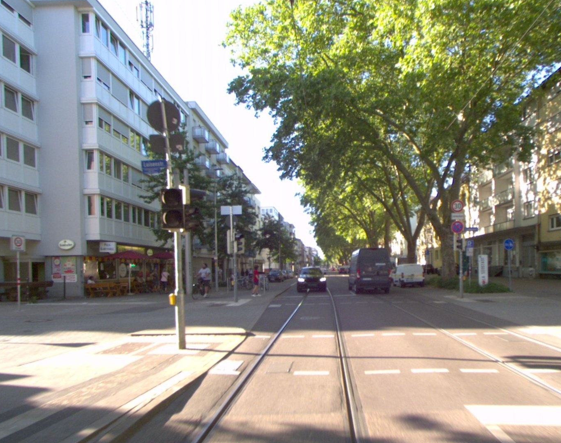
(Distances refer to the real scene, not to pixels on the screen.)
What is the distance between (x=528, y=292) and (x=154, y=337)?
63.7ft

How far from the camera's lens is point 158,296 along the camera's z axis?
2364 cm

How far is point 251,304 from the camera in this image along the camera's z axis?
17949 millimetres

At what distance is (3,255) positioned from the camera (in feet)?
73.5

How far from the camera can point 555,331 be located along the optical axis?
26.3 ft

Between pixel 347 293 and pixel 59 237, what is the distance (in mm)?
17277

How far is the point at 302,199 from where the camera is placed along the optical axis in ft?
208

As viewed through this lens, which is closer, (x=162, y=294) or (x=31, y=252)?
(x=31, y=252)

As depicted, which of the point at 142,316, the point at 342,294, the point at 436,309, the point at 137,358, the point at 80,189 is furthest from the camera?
the point at 80,189

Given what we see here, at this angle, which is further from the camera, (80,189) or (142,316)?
(80,189)

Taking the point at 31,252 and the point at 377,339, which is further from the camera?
the point at 31,252

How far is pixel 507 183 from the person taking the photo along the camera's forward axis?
1524 inches

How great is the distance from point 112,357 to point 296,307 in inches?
371

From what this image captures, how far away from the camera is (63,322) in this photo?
44.0ft

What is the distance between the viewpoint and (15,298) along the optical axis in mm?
20007

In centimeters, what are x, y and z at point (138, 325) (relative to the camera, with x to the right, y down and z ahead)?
(-430, 330, 1187)

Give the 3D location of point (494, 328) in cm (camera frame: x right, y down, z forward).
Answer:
(562, 276, 890)

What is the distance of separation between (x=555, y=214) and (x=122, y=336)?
3289cm

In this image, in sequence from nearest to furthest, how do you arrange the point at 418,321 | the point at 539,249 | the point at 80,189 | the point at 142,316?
the point at 418,321, the point at 142,316, the point at 80,189, the point at 539,249

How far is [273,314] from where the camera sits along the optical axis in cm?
1368

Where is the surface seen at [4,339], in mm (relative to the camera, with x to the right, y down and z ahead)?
(-6970, 3093, 10123)

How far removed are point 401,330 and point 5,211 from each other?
21.2 meters

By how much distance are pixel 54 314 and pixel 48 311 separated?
128cm
